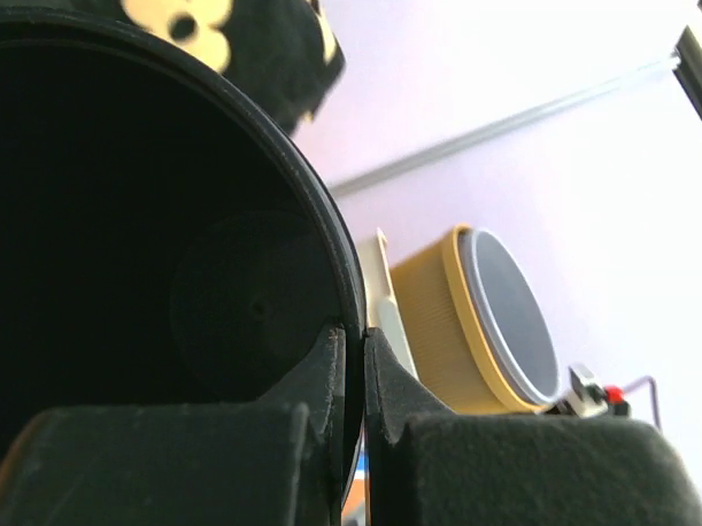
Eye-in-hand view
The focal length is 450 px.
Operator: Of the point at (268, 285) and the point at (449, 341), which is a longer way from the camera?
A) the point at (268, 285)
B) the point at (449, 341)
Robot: B)
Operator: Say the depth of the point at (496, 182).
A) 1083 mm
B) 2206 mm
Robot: A)
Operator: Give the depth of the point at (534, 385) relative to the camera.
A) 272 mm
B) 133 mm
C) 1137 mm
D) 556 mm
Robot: D)
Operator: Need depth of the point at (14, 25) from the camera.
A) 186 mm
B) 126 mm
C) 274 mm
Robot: B)
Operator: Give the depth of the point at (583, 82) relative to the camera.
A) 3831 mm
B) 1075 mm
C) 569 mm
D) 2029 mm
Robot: B)
